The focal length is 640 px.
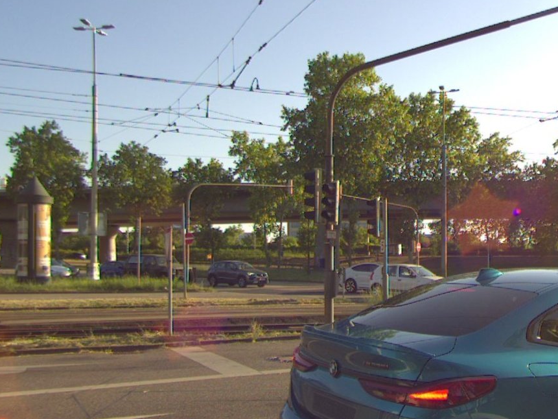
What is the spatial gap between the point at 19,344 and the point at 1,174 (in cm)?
6994

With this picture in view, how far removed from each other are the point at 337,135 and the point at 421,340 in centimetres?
4435

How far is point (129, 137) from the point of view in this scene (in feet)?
259

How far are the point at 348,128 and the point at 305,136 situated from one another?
14.2 ft

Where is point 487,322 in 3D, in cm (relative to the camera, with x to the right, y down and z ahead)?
(105, 55, 309)

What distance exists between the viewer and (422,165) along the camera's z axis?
177 ft

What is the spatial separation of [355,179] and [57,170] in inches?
1601

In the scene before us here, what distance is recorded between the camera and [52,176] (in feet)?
253

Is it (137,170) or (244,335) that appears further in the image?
(137,170)

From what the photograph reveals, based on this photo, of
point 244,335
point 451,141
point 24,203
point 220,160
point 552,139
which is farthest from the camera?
point 552,139

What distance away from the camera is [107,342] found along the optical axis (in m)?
11.3

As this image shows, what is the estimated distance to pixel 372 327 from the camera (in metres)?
3.36

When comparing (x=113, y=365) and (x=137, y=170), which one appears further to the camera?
(x=137, y=170)

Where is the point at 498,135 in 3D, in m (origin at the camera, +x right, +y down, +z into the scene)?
(26.81, -8.81, 75.86)

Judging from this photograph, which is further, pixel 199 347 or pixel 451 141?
pixel 451 141

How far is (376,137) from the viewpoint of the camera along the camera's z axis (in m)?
46.7

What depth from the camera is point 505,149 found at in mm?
73481

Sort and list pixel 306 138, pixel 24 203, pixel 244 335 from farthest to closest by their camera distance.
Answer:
pixel 306 138 → pixel 24 203 → pixel 244 335

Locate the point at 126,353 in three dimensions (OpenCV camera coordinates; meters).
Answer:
(-2.36, 2.18, 10.30)

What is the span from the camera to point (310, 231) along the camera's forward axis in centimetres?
7191

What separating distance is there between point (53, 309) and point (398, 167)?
43.6 m

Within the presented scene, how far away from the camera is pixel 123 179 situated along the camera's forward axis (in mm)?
82959

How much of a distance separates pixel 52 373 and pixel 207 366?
6.26ft
